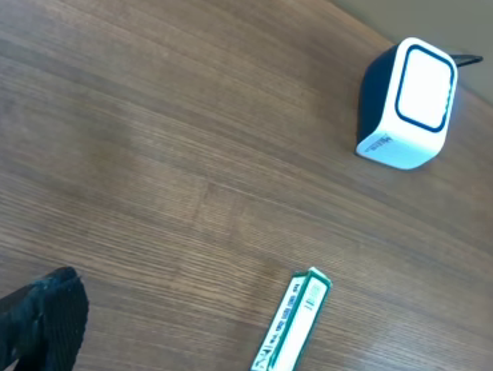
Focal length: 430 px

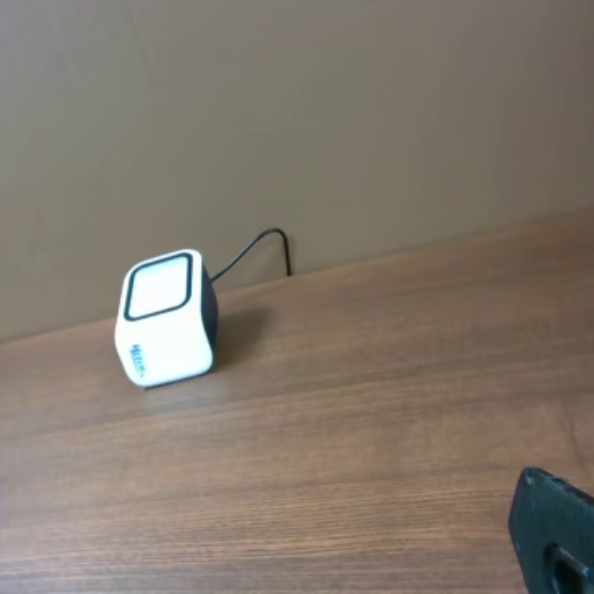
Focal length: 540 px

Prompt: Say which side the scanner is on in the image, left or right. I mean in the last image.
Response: left

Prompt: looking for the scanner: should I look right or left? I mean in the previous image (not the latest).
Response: right

